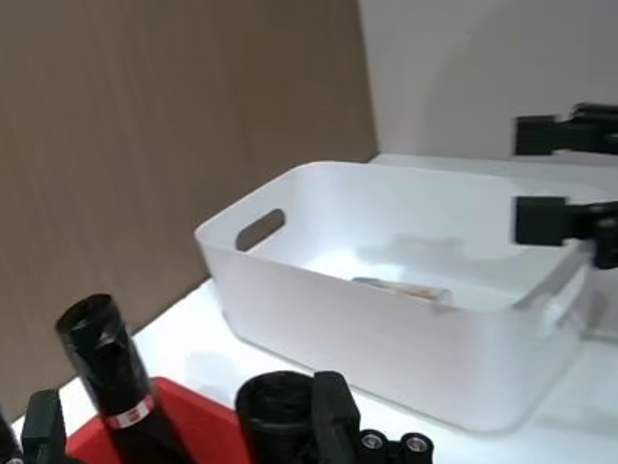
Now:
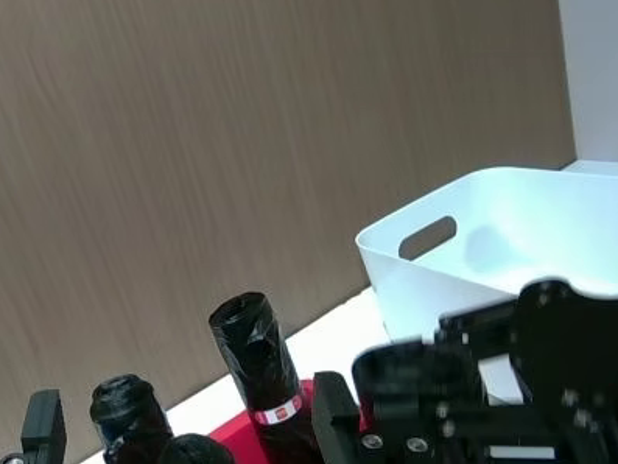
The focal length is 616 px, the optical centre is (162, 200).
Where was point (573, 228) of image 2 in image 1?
[383, 214]
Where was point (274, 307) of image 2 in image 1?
[121, 308]
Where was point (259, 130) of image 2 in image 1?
[97, 127]
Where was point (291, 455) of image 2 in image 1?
[145, 456]
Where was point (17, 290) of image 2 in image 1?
out of view
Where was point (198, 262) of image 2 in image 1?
[39, 265]
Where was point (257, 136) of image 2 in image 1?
[96, 133]
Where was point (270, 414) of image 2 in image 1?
[122, 418]
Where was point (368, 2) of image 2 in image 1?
[199, 2]
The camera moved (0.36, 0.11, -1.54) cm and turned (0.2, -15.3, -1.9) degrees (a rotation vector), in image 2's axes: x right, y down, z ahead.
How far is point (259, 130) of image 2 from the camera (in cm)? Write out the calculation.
Same point in image 1: (97, 127)
Lens distortion: small
Corrected for the turn = (97, 127) rotated by (-0.2, 15.3, 1.9) degrees = (265, 129)
Parallax in x = 265 − 259 = 6 px, too small to triangulate
Depth by eye ≈ 61.5 cm
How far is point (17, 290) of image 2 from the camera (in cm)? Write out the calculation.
Same point in image 1: out of view, so can't triangulate
Depth by eye ≈ 53.1 cm
